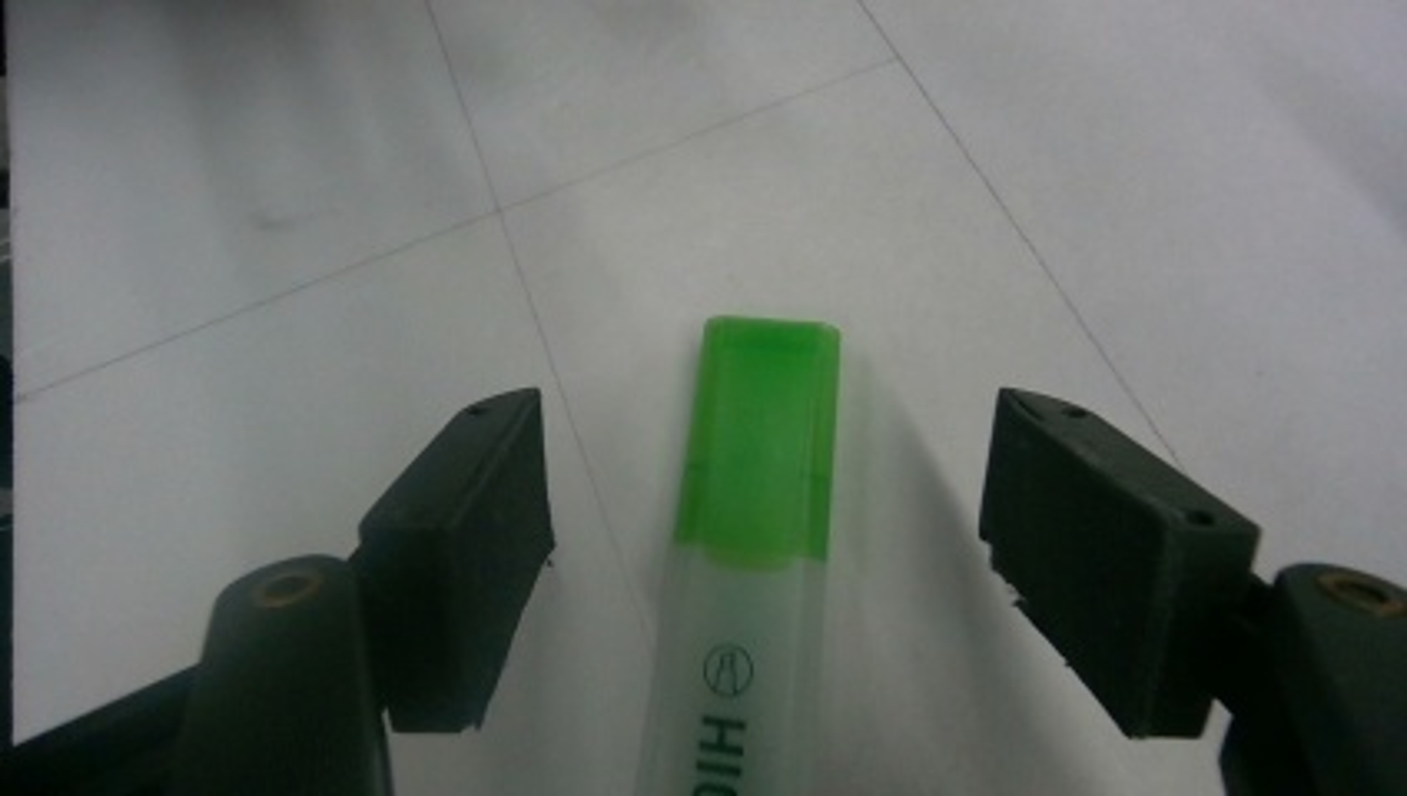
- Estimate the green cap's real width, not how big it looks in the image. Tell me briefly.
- Somewhere near 2 centimetres.
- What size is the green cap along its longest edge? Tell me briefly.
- 4 centimetres.
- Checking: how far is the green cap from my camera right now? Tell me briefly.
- About 11 centimetres from the camera.
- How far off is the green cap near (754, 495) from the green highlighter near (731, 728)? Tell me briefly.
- Around 3 centimetres.
